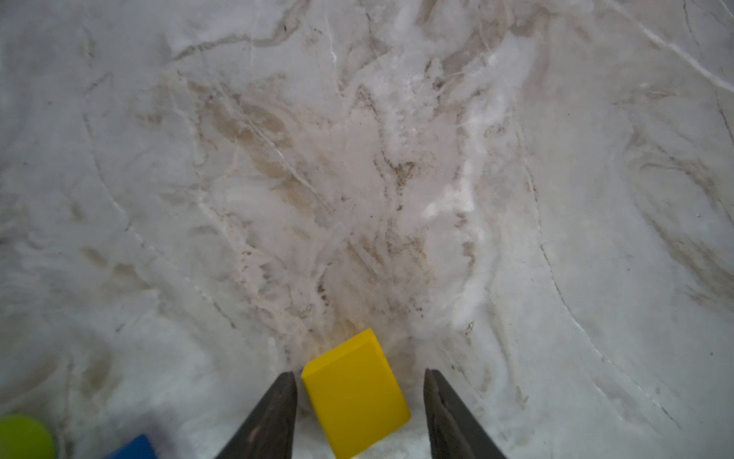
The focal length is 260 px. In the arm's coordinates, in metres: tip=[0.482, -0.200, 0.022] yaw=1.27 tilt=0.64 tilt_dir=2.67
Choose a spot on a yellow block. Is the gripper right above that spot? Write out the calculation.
Yellow block: pixel (350, 383)
Where the gripper would land: (360, 391)
Gap right in the image ~ -0.004 m
Gap up in the image ~ 0.004 m
Image right, in the arm's axes = (cos(yaw), sin(yaw)) = (cos(1.27), sin(1.27)) = (0.296, 0.955)
Image up, in the arm's axes = (-sin(yaw), cos(yaw)) = (-0.955, 0.296)
Move = gap right * image right + gap up * image up = -0.004 * (0.296, 0.955) + 0.004 * (-0.955, 0.296) = (-0.005, -0.003) m
Target = tip + move = (0.482, -0.200) + (-0.005, -0.003) = (0.477, -0.203) m
Length of the move = sqrt((-0.005)**2 + (-0.003)**2) = 0.006 m
Lined up (within 0.02 m)? 0.006 < 0.02, so yes
